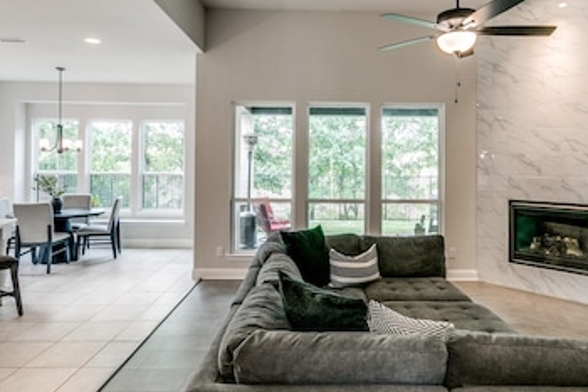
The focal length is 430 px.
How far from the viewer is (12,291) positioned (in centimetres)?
479

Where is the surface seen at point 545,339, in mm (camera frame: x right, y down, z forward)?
(948, 529, 1604)

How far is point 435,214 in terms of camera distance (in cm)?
545

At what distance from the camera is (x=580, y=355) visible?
1525mm

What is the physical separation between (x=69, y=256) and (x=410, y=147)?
5213 mm

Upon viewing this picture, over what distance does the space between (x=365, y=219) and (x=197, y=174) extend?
2201 mm

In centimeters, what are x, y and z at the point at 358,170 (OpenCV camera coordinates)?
(86, -35, 552)

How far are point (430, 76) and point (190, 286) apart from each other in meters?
3.91

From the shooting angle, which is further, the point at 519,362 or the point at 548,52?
the point at 548,52

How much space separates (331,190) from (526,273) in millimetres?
2495

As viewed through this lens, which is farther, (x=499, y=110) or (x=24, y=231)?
(x=24, y=231)

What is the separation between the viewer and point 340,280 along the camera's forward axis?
3.66m

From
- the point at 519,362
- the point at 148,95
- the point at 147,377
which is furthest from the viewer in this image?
the point at 148,95

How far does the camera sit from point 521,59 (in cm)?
474

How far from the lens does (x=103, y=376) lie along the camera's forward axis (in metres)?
3.12

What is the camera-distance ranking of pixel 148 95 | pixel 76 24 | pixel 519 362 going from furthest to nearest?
pixel 148 95 > pixel 76 24 > pixel 519 362

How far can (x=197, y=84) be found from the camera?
17.8 ft

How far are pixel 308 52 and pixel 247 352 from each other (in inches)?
175

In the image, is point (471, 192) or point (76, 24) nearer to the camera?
point (76, 24)

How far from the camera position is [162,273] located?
235 inches

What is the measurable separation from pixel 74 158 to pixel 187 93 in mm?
2418

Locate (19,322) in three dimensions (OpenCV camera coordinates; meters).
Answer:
(-2.49, 1.13, 4.19)

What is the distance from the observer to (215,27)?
5301mm
